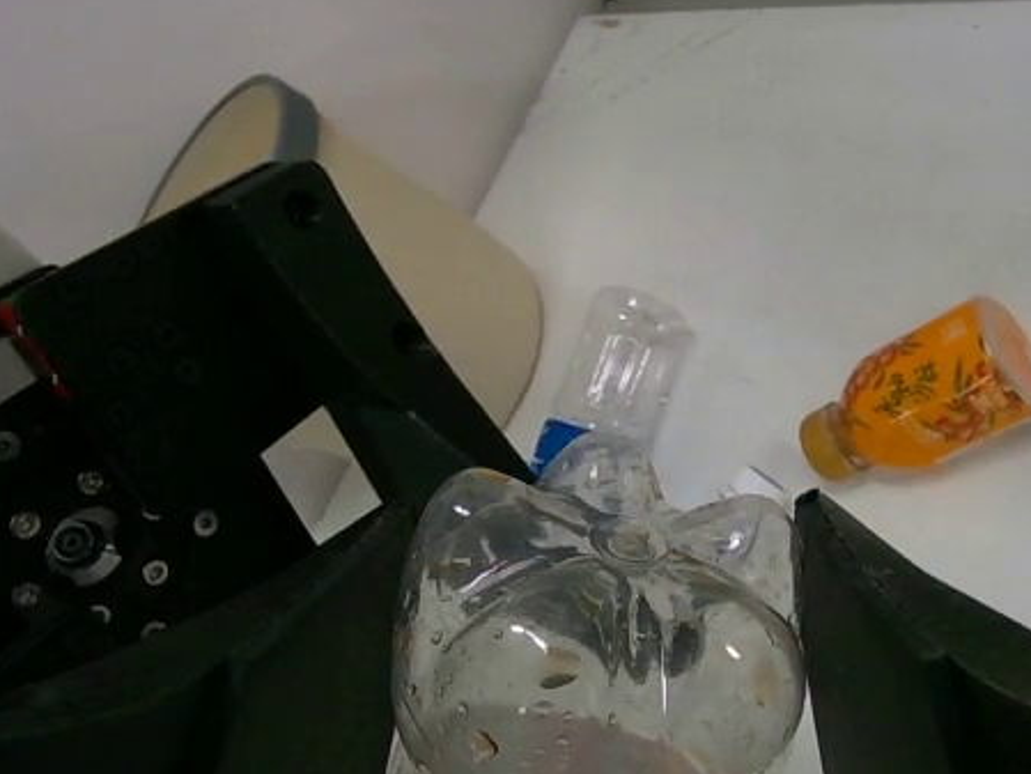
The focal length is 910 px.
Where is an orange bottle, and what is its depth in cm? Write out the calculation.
Position in the image: (928, 391)
Endpoints: (892, 342), (947, 461)
Size in the image = sqrt((947 - 892)**2 + (461 - 342)**2) = 131 px
Real size ~ 6.2 cm
Depth = focal length * real size / size in the image = 910 * 6.2 / 131 = 43.1 cm
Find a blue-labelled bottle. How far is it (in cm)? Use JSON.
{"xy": [609, 382], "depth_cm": 59.3}
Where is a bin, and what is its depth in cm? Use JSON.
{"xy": [396, 244], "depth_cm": 60.7}
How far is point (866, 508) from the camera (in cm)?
48.0
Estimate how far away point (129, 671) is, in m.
0.08
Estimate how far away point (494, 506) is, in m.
0.14
